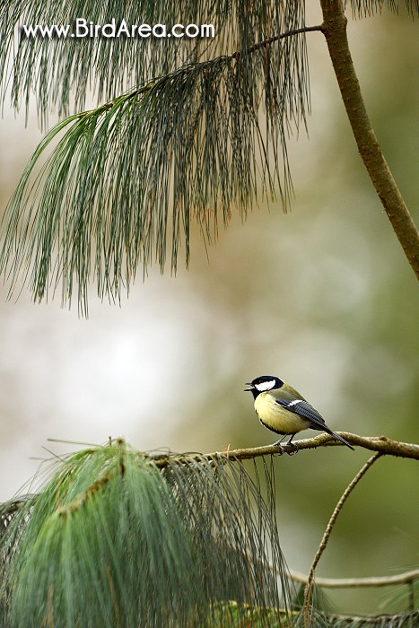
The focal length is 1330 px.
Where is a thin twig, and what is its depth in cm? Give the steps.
Location: (329, 530)
Edge pixels: (304, 623), (378, 451)
Apparent size = sqrt((378 - 304)**2 + (623 - 451)**2) = 187 px
Actual size ~ 16.8 cm
Depth = focal length * actual size / apparent size = 1330 * 16.8 / 187 = 119.5 cm
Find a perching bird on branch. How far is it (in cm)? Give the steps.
Location: (285, 410)
Edge pixels: (247, 383), (353, 450)
Apparent size = sqrt((353 - 247)**2 + (450 - 383)**2) = 125 px
Actual size ~ 14.5 cm
Depth = focal length * actual size / apparent size = 1330 * 14.5 / 125 = 154.3 cm
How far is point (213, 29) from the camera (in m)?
1.125
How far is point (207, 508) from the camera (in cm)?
102.7
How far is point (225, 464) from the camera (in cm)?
105.7
